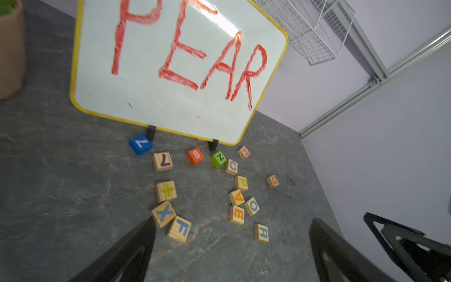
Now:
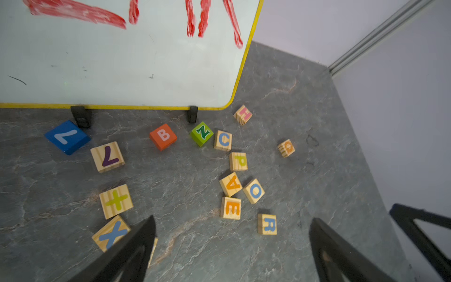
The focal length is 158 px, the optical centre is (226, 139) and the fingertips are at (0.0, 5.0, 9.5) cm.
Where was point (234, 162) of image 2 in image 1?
[239, 182]
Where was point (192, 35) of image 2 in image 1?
[227, 99]
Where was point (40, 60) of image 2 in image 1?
[147, 97]
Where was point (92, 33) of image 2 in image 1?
[179, 90]
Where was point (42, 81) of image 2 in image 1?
[141, 108]
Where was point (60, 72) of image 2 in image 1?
[153, 105]
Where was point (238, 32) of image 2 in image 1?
[251, 102]
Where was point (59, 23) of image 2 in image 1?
[167, 83]
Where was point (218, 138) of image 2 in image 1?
[229, 164]
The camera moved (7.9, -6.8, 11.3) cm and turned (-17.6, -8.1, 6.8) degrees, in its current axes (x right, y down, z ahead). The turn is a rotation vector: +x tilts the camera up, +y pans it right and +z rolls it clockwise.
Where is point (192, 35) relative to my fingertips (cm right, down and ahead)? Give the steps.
Same point in image 1: (227, 99)
Lens distortion: small
Corrected for the turn = (227, 99) rotated by (17.6, 8.1, -6.8) degrees = (243, 39)
Disparity in x = 243 − 192 = 51 px
Pixels from centre = 243 − 226 = 17 px
Depth = (focal length × move right − pixels from centre × move ahead) ÷ disparity = (158 × 7.9 − 17 × 11.3) ÷ 51 = (1248.2 − 192.1) ÷ 51 = 1056.1 ÷ 51 = 20.7 cm
Right of the camera ≈ -4.5 cm
Down from the camera ≈ -12.7 cm
Offset = (right, down, depth) − fingertips = (-4.5, -12.7, 20.7) − (0.0, 5.0, 9.5) = (-4.5, -17.7, 11.2) cm
Between the fingers? no
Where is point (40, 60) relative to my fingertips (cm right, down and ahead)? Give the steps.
Same point in image 1: (147, 97)
Lens distortion: small
Corrected for the turn = (147, 97) rotated by (17.6, 8.1, -6.8) degrees = (158, 53)
Disparity in x = 158 − 40 = 118 px
Pixels from centre = 158 − 226 = -68 px
Depth = (focal length × move right − pixels from centre × move ahead) ÷ disparity = (158 × 7.9 − (-68) × 11.3) ÷ 118 = (1248.2 − (-768.4)) ÷ 118 = 2016.6 ÷ 118 = 17.1 cm
Right of the camera ≈ -20.3 cm
Down from the camera ≈ -8.0 cm
Offset = (right, down, depth) − fingertips = (-20.3, -8.0, 17.1) − (0.0, 5.0, 9.5) = (-20.3, -13.0, 7.6) cm
Between the fingers? no
